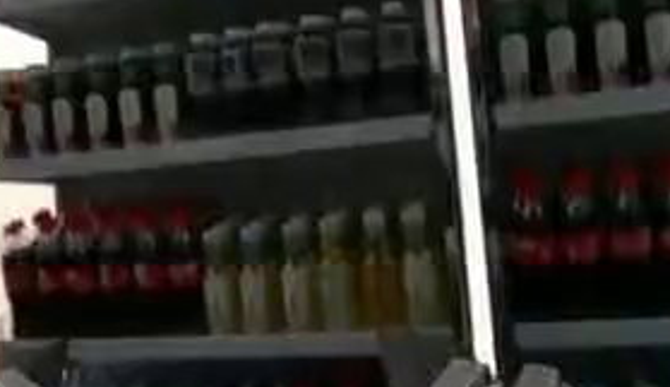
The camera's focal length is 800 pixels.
Which one's nearer, pixel (632, 251) or pixel (27, 20)?
Pixel (632, 251).
I want to know how far pixel (315, 215) is from pixel (27, 20).
2.5 feet.
How far off is pixel (327, 73) from pixel (498, 253)?
1.4 feet.
Is the distance from the camera to pixel (498, 253) smaller than the distance from the camera to pixel (154, 304)? Return a boolean.
True
depth of pixel (315, 215)
5.0 feet.
Camera-to-pixel (327, 73) range?
4.7 feet.
If I'm looking through this camera, how far away is pixel (347, 251)?
4.7 feet.
